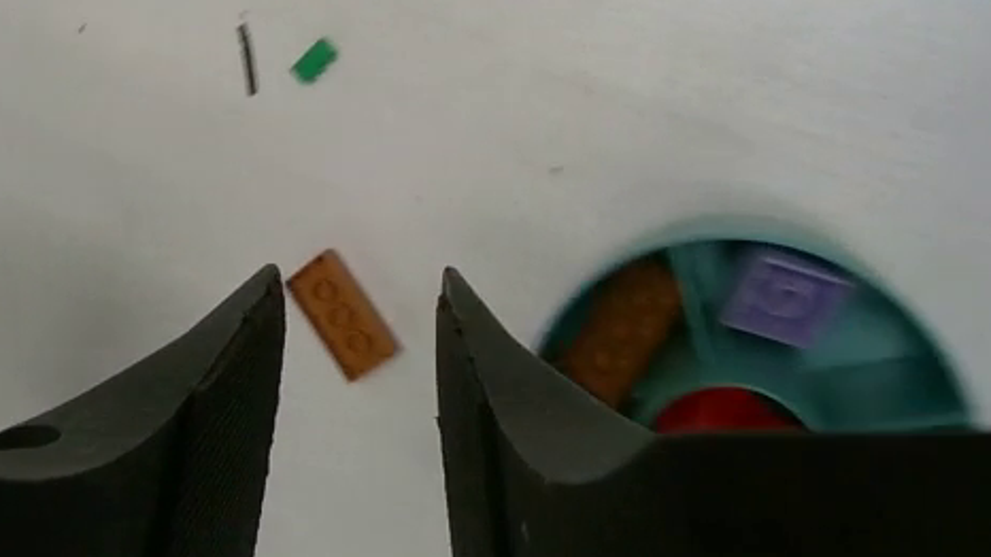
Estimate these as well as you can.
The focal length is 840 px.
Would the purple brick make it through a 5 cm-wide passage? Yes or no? Yes.
